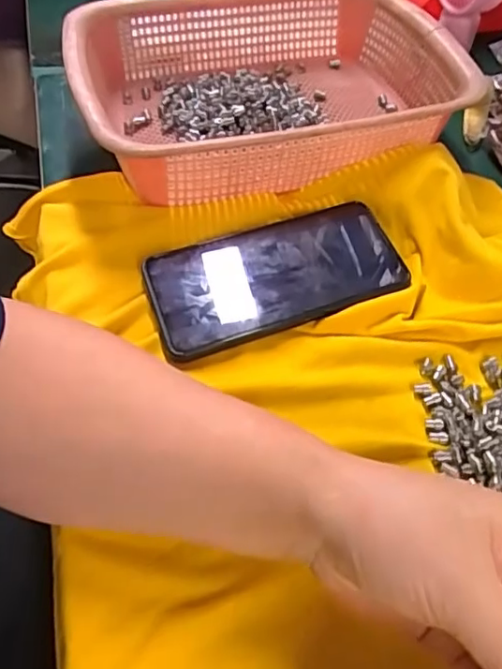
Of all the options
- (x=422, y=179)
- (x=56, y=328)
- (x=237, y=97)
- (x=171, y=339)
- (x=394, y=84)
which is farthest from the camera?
(x=394, y=84)

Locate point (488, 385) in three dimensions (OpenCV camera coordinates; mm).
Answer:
(142, 30, 347)

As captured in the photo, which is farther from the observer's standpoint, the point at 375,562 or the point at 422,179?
the point at 422,179

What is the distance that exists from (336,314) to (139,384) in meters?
0.146

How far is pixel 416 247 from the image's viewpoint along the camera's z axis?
393 mm

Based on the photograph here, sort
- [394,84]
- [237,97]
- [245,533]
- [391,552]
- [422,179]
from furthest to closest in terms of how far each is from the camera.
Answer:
[394,84] > [237,97] > [422,179] > [245,533] > [391,552]

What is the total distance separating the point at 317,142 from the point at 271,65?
0.190 m

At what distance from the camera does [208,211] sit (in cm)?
40.4

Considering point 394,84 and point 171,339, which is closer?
point 171,339

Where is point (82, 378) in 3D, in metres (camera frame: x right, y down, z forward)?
(-0.073, 0.018, 0.260)

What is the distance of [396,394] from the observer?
344mm

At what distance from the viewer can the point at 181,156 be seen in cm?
35.8

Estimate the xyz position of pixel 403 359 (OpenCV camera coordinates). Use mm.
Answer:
(93, 14, 356)

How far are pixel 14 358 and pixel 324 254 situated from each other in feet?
0.660

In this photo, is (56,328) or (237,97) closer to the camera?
(56,328)

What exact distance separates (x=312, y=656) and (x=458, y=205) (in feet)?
0.895

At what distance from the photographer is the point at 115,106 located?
0.479 meters

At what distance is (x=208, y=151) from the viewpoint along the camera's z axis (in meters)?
0.363

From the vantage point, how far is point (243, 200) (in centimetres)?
41.1

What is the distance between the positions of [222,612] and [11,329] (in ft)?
0.521

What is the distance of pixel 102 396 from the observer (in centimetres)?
25.6

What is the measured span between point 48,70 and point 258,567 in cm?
47.6

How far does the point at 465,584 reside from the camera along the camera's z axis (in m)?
0.200
